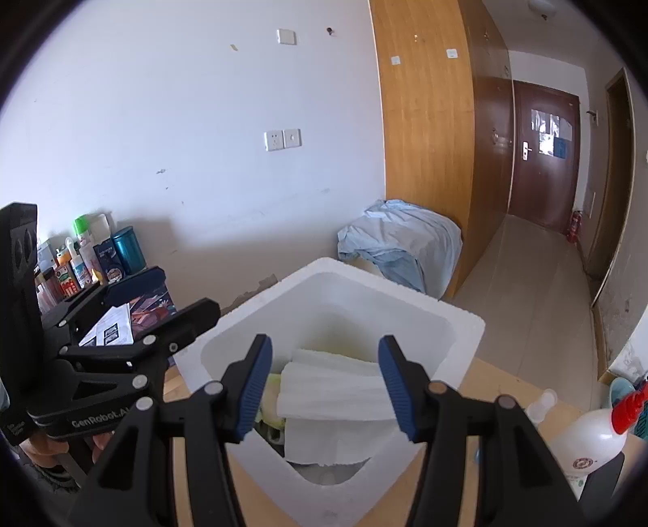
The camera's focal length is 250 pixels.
### distance from camera to the surface at x=227, y=81? Report lengths in mm. Roughly is fine.
679 millimetres, roughly.

### How far would I have to move to get from the surface at x=238, y=478 to the surface at x=374, y=396 in a straight line? Report lengths in mm. Roughly is fine.
Around 191 millimetres, point to point.

### Of the two, the surface at x=274, y=222 and the surface at x=374, y=396, which is closest to the camera?
The surface at x=374, y=396, I think.

### What's the range from the camera to the surface at x=437, y=409? Report lengths in mm. Roughly is fine.
66 millimetres from the camera.

### please estimate depth for the surface at x=238, y=478
Report lengths in mm. Roughly is fine.
Estimated at 198 millimetres.

### If I drew a straight line from the surface at x=406, y=128 to the surface at x=227, y=81, how long would it be? Report lengths in mm. Roughly is fine.
Approximately 1038 millimetres.

